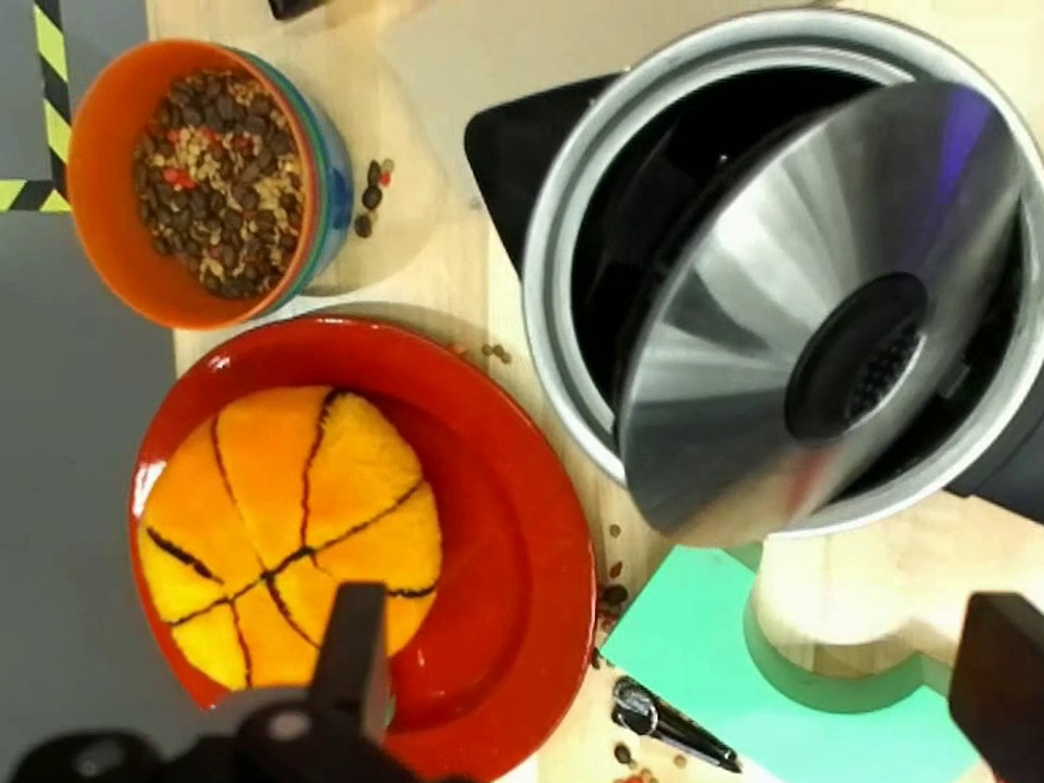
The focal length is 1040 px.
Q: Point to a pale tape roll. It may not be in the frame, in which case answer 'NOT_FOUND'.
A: NOT_FOUND
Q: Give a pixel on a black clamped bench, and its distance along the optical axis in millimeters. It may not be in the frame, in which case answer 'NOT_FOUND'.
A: NOT_FOUND
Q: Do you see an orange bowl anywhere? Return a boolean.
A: true
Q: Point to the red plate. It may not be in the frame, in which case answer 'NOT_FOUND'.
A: (510, 568)
